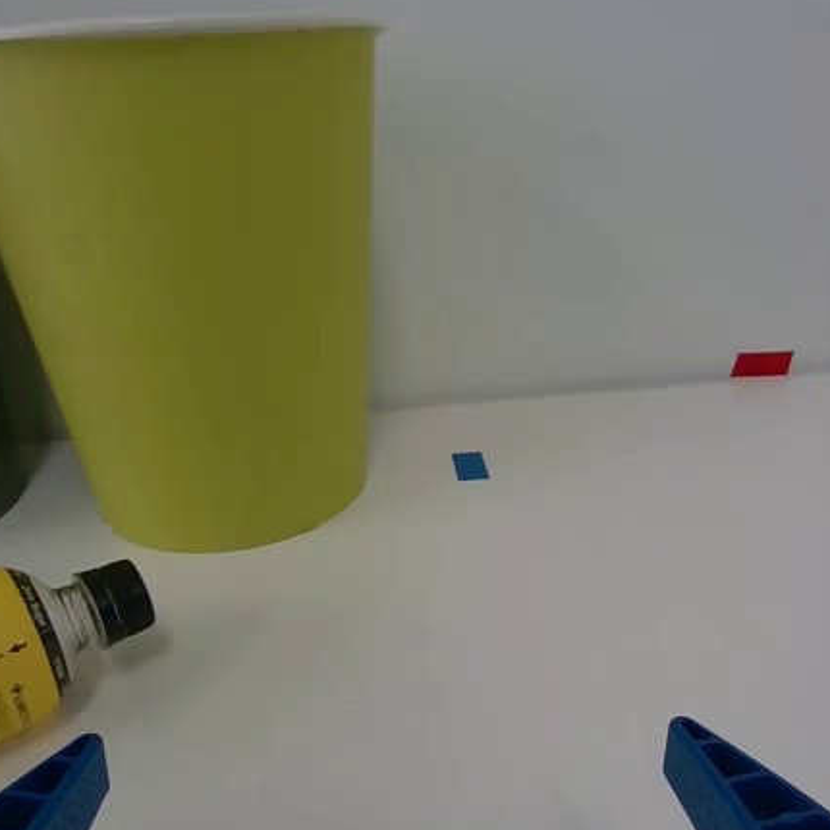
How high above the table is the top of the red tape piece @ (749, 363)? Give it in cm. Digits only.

1.5

